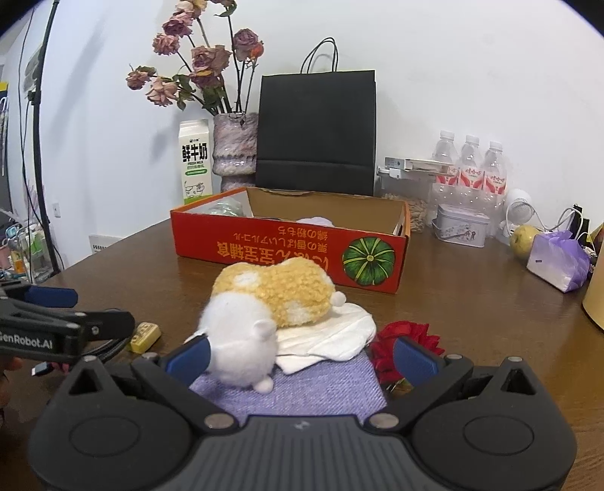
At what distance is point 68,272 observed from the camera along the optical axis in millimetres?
351

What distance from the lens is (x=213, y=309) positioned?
18.9 centimetres

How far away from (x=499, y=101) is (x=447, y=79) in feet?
0.456

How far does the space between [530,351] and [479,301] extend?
10.1 cm

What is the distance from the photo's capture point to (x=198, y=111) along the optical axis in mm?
673

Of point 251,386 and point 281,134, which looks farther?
point 281,134

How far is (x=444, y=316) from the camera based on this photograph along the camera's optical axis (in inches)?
10.75

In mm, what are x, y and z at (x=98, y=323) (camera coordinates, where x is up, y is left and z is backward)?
(-31, 127, -138)

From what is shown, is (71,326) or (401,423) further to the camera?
(71,326)

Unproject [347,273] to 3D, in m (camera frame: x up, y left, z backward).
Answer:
(-0.001, -0.051, -0.319)

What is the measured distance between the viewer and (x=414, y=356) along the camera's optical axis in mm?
106

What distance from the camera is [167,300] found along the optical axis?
291 mm

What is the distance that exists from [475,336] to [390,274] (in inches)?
4.60

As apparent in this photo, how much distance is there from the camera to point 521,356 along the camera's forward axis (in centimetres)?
20.4

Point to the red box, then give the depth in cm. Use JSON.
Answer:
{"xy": [287, 249], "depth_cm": 33.1}

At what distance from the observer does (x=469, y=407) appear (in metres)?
0.054

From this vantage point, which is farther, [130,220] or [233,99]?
[130,220]

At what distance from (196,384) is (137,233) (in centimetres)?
47.3
